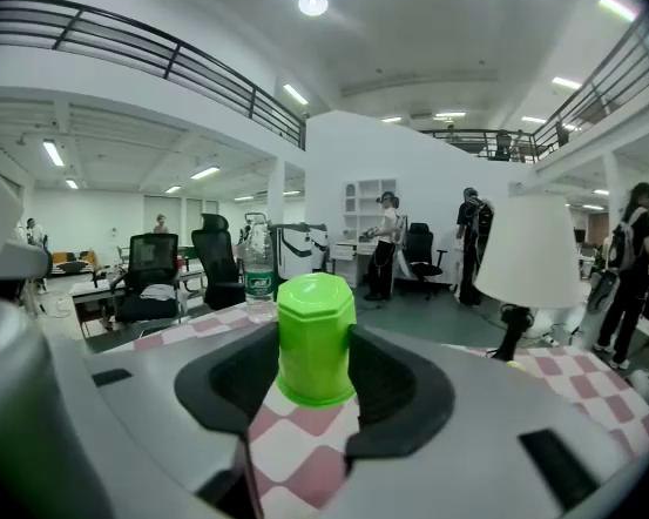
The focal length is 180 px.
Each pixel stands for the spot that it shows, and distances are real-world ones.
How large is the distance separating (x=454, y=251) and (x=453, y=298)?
80.8 cm

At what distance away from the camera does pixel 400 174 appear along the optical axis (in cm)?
283.8

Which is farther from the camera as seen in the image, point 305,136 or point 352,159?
point 305,136

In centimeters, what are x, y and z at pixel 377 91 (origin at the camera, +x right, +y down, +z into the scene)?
(192.8, -572.5, 446.3)

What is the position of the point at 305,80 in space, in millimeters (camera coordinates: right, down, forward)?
(-427, -4580, 3245)

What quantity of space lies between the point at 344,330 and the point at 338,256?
2.79 metres

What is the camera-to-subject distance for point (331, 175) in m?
3.41

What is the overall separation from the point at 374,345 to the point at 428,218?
3.33m

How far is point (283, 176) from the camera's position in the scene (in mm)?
3135

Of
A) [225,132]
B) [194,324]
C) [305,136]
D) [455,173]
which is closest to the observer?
[194,324]

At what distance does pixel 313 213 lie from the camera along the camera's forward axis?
3.74 meters

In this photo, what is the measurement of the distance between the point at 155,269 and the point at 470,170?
4.54 m

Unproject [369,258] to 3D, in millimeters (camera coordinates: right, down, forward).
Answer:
(853, -5, 3365)

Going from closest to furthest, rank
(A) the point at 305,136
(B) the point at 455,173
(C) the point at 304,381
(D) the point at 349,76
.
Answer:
(C) the point at 304,381
(B) the point at 455,173
(A) the point at 305,136
(D) the point at 349,76

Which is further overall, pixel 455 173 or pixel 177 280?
pixel 455 173

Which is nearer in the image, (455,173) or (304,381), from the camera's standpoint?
(304,381)

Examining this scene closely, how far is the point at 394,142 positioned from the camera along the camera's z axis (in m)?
2.76

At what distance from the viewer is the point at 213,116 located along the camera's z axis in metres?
1.69

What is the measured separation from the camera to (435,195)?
268.5 centimetres

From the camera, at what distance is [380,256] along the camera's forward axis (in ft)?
7.95

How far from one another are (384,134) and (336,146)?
1.01 m

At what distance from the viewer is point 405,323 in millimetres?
1934

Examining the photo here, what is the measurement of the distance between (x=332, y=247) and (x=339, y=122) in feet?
8.83
